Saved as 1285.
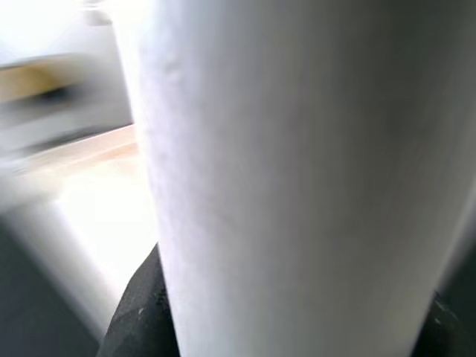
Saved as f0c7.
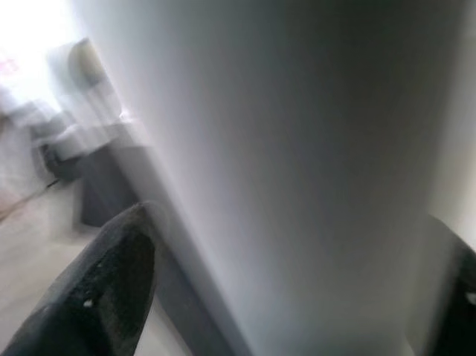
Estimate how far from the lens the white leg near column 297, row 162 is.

Maybe 65 millimetres.

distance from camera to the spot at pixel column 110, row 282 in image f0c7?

Close to 64 millimetres.

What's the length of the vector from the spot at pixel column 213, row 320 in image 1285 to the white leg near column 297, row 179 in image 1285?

Around 36 millimetres, point to point.

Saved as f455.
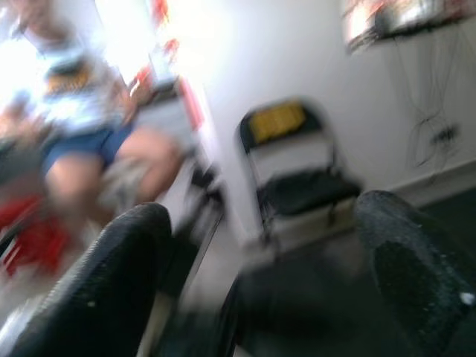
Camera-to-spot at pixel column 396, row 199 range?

Maybe 88 millimetres.

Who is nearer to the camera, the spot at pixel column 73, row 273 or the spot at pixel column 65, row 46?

The spot at pixel column 73, row 273 is the nearer one.

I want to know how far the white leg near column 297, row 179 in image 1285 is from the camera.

Maybe 49 millimetres.

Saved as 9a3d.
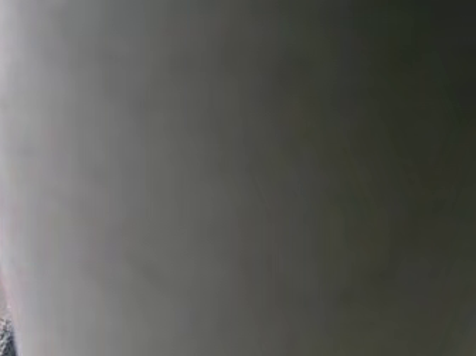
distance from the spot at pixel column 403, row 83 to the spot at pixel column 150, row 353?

Around 33 millimetres.

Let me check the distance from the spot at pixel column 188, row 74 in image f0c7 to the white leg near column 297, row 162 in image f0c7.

Straight line: 31 millimetres.

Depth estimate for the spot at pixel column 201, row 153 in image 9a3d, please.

It's about 48 millimetres away.

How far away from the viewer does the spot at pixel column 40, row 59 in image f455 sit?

1092 millimetres or so.

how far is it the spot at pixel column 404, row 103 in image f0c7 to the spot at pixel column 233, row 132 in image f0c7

Close to 33 millimetres.

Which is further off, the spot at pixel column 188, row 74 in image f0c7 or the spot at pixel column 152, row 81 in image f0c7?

It's the spot at pixel column 152, row 81 in image f0c7.

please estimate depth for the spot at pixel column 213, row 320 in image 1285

Approximately 63 millimetres.

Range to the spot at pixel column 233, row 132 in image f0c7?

It's roughly 63 millimetres from the lens.

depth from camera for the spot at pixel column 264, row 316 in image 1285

The camera is 60 millimetres from the spot at pixel column 264, row 316 in image 1285.

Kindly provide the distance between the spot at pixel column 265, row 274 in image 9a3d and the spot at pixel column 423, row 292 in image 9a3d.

Close to 14 millimetres.

